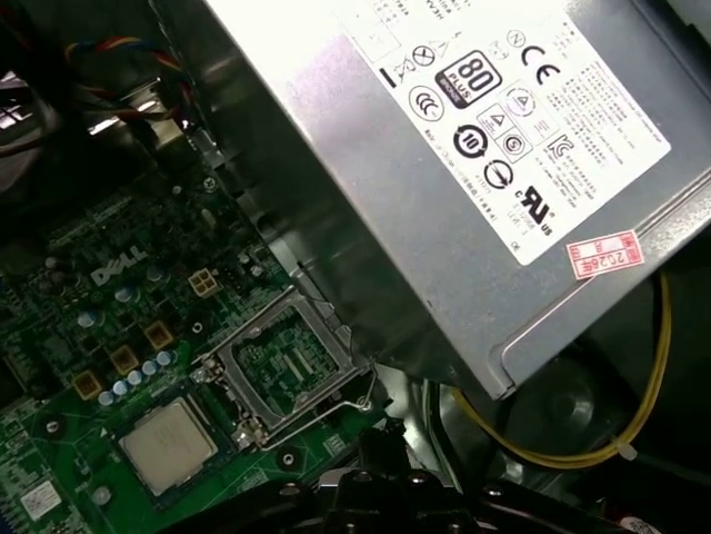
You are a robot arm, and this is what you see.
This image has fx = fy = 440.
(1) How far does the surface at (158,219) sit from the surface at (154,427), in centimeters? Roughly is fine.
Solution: 9 cm
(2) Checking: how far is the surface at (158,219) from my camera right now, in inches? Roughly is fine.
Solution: 8 in
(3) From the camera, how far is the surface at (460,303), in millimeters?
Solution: 79 mm
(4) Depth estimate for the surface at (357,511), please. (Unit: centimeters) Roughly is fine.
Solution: 10 cm
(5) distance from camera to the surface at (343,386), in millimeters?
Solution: 212 mm
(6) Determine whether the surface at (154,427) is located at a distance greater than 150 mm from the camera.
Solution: yes
